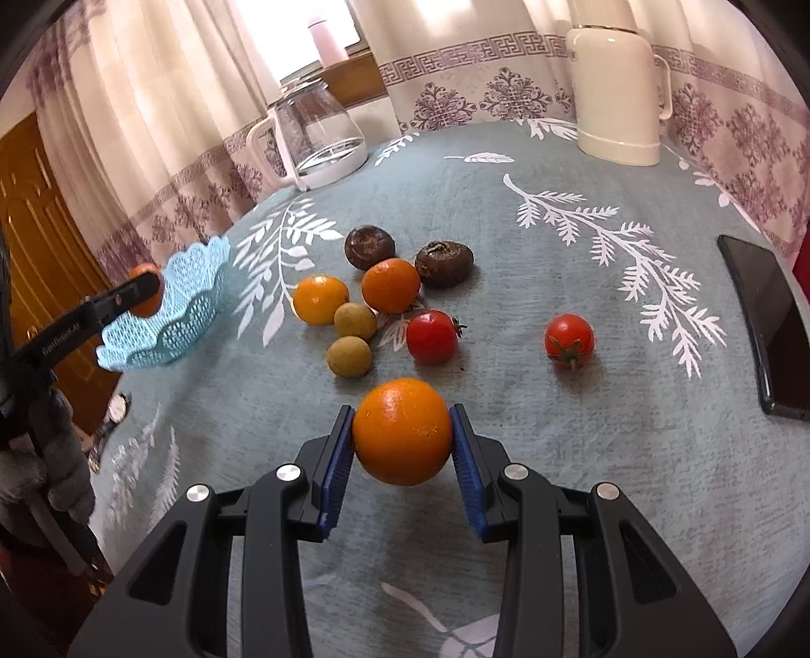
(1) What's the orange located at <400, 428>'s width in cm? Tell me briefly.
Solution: Width-wise, the orange located at <400, 428> comes in at 3.5 centimeters.
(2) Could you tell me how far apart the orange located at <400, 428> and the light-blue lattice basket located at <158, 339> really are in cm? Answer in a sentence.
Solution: The vector from the orange located at <400, 428> to the light-blue lattice basket located at <158, 339> has a length of 24.3 centimeters.
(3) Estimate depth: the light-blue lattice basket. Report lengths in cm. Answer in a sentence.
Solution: The distance between the lens and the light-blue lattice basket is 21.2 centimeters.
